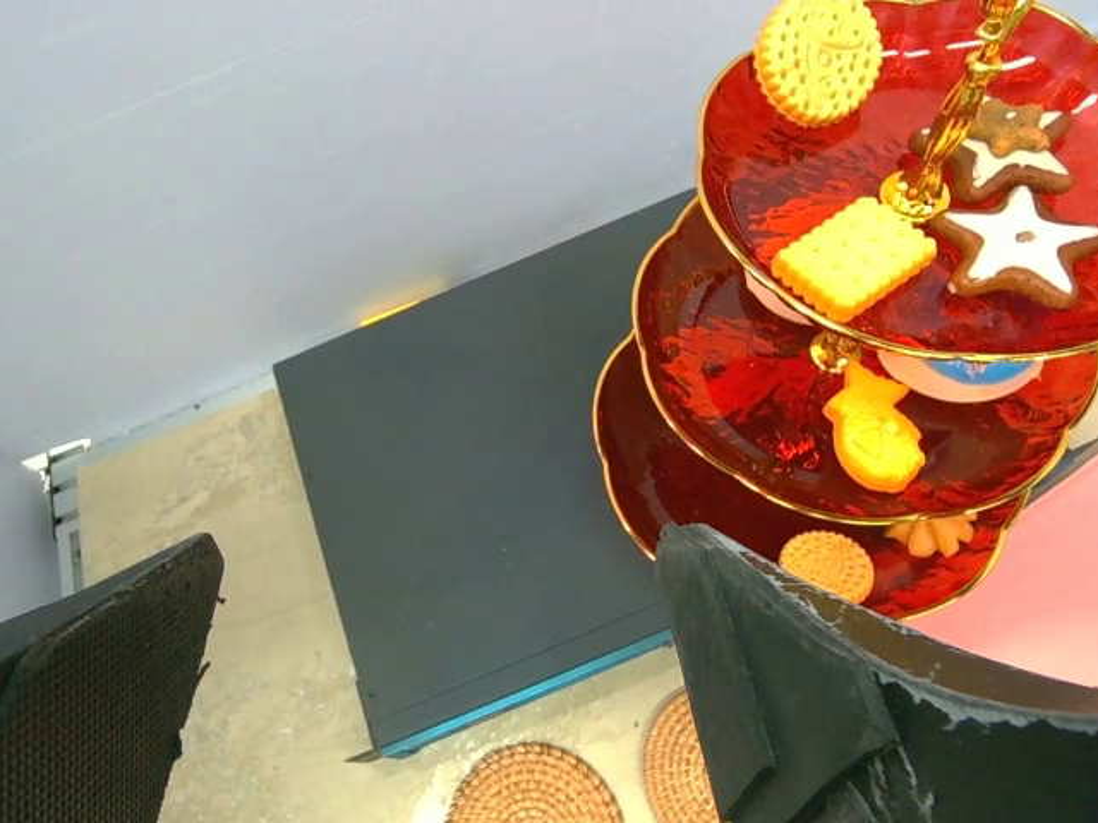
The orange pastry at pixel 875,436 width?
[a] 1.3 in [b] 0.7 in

a

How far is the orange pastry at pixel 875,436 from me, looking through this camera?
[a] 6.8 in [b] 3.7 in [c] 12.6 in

c

